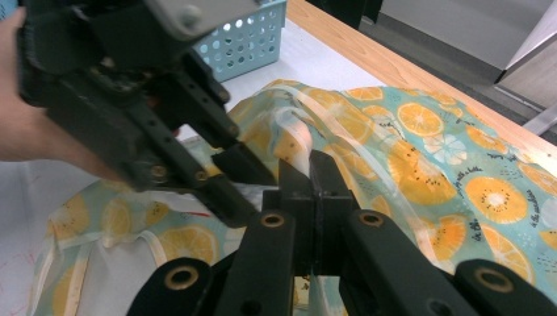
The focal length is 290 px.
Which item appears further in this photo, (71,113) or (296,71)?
(296,71)

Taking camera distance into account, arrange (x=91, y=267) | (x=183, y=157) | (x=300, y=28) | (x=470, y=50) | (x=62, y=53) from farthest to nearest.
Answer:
1. (x=470, y=50)
2. (x=300, y=28)
3. (x=91, y=267)
4. (x=183, y=157)
5. (x=62, y=53)

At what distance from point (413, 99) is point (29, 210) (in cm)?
40.0

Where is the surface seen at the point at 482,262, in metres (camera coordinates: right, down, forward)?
(0.044, 0.022, 0.060)

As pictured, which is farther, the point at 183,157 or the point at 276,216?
the point at 183,157

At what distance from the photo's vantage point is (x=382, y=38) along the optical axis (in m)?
1.676

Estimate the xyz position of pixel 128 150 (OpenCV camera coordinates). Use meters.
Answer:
(-0.063, -0.003, 0.119)

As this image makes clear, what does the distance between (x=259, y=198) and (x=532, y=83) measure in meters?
1.853

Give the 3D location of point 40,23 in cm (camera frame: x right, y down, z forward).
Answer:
(-8.2, -4.7, 9.8)

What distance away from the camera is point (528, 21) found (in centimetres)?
122.5

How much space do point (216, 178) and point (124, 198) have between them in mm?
142

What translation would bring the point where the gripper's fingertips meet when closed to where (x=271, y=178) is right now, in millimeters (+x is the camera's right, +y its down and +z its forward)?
(-13, 6, 60)

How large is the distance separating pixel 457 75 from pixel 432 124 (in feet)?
4.721

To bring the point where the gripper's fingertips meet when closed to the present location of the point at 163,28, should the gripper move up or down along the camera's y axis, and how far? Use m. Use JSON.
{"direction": "up", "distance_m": 0.051}

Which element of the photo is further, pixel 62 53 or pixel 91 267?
pixel 91 267

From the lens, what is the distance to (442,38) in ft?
5.043

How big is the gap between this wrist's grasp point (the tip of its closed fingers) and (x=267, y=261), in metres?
0.057

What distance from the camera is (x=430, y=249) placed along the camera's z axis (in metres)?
0.211

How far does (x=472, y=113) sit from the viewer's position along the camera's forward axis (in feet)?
1.126

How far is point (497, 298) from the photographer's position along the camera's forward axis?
0.051m

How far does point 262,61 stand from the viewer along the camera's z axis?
1.222 feet

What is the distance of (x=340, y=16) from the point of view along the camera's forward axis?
1.309 meters

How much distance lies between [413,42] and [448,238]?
1.733 metres

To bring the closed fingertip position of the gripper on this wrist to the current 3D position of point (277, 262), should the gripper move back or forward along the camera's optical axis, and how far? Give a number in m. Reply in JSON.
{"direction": "back", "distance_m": 0.054}

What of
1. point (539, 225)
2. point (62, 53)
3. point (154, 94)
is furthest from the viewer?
point (539, 225)

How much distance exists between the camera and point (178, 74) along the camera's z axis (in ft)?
0.502

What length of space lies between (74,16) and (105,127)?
4.0cm
